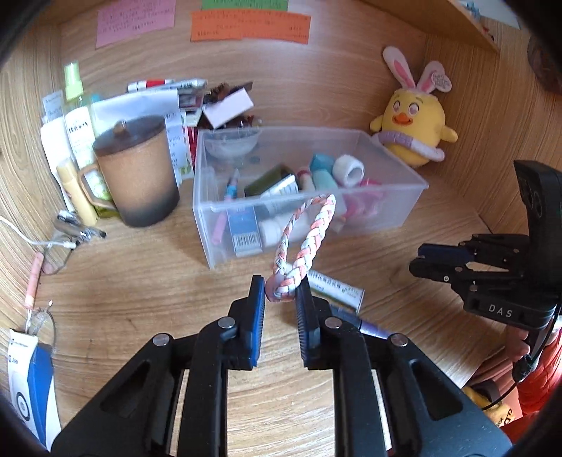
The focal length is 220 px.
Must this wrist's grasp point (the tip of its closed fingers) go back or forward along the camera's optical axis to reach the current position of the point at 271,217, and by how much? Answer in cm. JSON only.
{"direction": "forward", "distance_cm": 4.7}

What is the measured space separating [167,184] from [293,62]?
0.311 meters

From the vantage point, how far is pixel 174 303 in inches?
6.63

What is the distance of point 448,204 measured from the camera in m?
0.326

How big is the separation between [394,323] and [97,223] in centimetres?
38.0

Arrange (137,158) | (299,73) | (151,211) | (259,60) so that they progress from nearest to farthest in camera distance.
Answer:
(137,158), (151,211), (259,60), (299,73)

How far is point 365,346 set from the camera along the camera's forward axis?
0.064 metres

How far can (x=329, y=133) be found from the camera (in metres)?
0.302

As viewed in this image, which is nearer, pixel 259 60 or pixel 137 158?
pixel 137 158

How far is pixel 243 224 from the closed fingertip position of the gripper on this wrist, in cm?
6.5

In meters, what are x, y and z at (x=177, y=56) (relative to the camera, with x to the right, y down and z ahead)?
(-0.171, -0.284, 0.242)

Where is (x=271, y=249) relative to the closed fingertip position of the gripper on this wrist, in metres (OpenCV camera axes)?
(-0.009, -0.013, 0.085)

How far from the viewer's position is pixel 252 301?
0.093m

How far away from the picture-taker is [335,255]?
0.224 m

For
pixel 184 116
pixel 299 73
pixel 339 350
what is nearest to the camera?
pixel 339 350

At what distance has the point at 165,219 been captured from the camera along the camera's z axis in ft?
0.789

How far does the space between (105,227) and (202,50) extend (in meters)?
0.314

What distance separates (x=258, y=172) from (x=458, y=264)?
28.4cm

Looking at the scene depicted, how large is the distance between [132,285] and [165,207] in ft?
0.326

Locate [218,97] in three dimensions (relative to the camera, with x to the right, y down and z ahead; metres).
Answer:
(-0.086, -0.181, 0.253)

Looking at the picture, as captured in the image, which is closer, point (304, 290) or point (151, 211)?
point (304, 290)

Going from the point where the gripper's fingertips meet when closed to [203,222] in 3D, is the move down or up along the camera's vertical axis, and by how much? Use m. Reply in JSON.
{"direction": "up", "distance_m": 0.038}

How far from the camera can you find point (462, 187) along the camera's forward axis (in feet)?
1.142

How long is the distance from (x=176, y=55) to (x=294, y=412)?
0.475 metres

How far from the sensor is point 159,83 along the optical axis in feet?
0.818

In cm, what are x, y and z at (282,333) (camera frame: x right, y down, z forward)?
(0.2, 8.6, 16.2)

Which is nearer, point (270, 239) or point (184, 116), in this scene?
point (270, 239)
